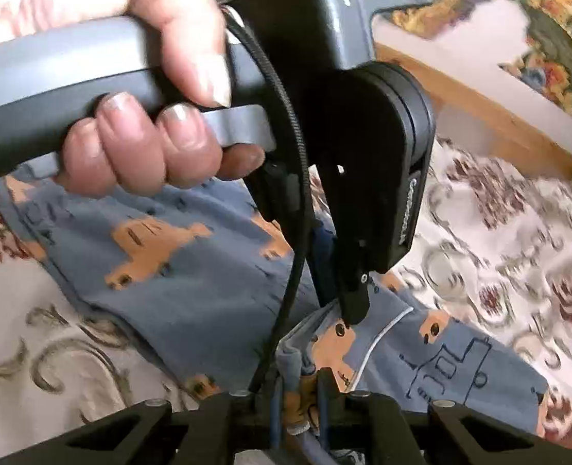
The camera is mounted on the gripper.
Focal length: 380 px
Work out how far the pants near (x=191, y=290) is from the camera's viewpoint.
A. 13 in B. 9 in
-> B.
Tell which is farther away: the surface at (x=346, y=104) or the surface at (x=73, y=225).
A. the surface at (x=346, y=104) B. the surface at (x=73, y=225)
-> B.
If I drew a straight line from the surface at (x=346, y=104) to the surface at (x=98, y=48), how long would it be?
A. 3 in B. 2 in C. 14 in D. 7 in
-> A.
